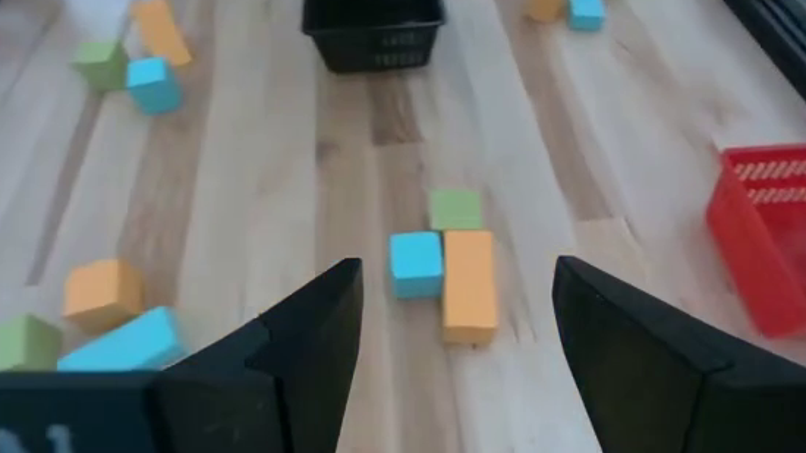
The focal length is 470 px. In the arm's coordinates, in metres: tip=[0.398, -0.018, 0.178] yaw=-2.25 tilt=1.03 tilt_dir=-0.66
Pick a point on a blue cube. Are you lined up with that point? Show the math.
Blue cube: pixel (153, 85)
Where the gripper would land if lowered straight down: (444, 446)
Offset right in the picture ≈ -0.220 m
Offset up in the picture ≈ 0.245 m
Picture right, in the arm's axes = (cos(yaw), sin(yaw)) = (cos(-2.25), sin(-2.25)) = (-0.628, -0.778)
Picture up, in the arm's axes = (-sin(yaw), cos(yaw)) = (0.778, -0.628)
Move = offset right × picture right + offset up × picture up = -0.220 × (-0.628, -0.778) + 0.245 × (0.778, -0.628) = (0.329, 0.017) m
New position = tip + move = (0.398, -0.018) + (0.329, 0.017) = (0.727, -0.001) m
Length of the move = √(0.329² + 0.017²) = 0.329 m
Lined up (within 0.02 m)? 0.329 ≥ 0.02, so no
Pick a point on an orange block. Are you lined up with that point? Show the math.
Orange block: pixel (469, 298)
Where the gripper would land if lowered straight down: (444, 446)
Offset right in the picture ≈ 0.017 m
Offset up in the picture ≈ 0.069 m
Picture right, in the arm's axes = (cos(yaw), sin(yaw)) = (cos(-2.25), sin(-2.25)) = (-0.628, -0.778)
Picture up, in the arm's axes = (-sin(yaw), cos(yaw)) = (0.778, -0.628)
Move = offset right × picture right + offset up × picture up = 0.017 × (-0.628, -0.778) + 0.069 × (0.778, -0.628) = (0.043, -0.057) m
New position = tip + move = (0.398, -0.018) + (0.043, -0.057) = (0.441, -0.075) m
Length of the move = √(0.043² + (-0.057)²) = 0.071 m
Lined up (within 0.02 m)? 0.071 ≥ 0.02, so no
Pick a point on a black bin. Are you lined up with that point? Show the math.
Black bin: pixel (374, 6)
Where the gripper would land if lowered straight down: (444, 446)
Offset right in the picture ≈ -0.055 m
Offset up in the picture ≈ 0.385 m
Picture right, in the arm's axes = (cos(yaw), sin(yaw)) = (cos(-2.25), sin(-2.25)) = (-0.628, -0.778)
Picture up, in the arm's axes = (-sin(yaw), cos(yaw)) = (0.778, -0.628)
Move = offset right × picture right + offset up × picture up = -0.055 × (-0.628, -0.778) + 0.385 × (0.778, -0.628) = (0.334, -0.199) m
New position = tip + move = (0.398, -0.018) + (0.334, -0.199) = (0.732, -0.217) m
Length of the move = √(0.334² + (-0.199)²) = 0.389 m
Lined up (within 0.02 m)? 0.389 ≥ 0.02, so no
